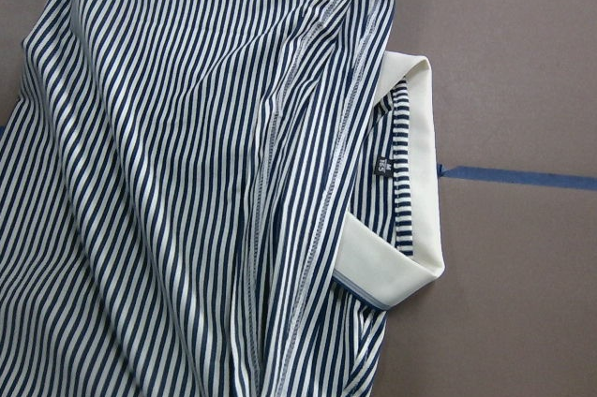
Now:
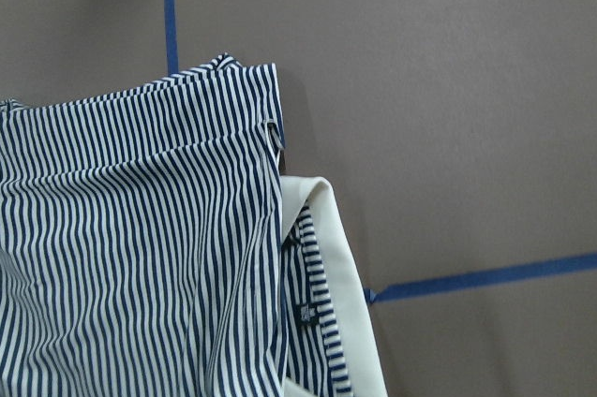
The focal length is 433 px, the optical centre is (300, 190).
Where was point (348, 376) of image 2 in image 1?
[411, 222]
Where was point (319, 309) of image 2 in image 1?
[395, 165]
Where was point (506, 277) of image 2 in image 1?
[562, 184]
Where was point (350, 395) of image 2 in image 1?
[409, 238]
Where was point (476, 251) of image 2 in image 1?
[541, 158]
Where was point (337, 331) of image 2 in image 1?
[409, 186]
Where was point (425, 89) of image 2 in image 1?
[524, 24]
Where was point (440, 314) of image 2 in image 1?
[499, 198]
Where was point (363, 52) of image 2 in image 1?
out of view
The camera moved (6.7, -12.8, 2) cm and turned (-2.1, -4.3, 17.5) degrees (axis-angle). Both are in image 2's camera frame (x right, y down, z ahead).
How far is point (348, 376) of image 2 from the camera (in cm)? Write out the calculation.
Match in image 1: (411, 222)
Lens distortion: small
With the camera's turn undone = (411, 222) rotated by (2.1, 4.3, -17.5) degrees = (448, 166)
Shift in y = 166 − 376 = -210 px
Pixels from centre = 166 − 190 = -24 px
Depth = (focal length × move down − pixels from centre × move ahead) ÷ shift = (433 × (-12.8) − (-24) × 2) ÷ (-210) = (-5542.4 − (-48)) ÷ (-210) = -5494.4 ÷ (-210) = 26.2 cm
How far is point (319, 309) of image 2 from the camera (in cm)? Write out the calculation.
Match in image 1: (395, 165)
Lens distortion: small
With the camera's turn undone = (395, 165) rotated by (2.1, 4.3, -17.5) degrees = (415, 116)
Shift in y = 116 − 309 = -193 px
Pixels from centre = 116 − 190 = -74 px
Depth = (focal length × move down − pixels from centre × move ahead) ÷ shift = (433 × (-12.8) − (-74) × 2) ÷ (-193) = (-5542.4 − (-148)) ÷ (-193) = -5394.4 ÷ (-193) = 28.0 cm
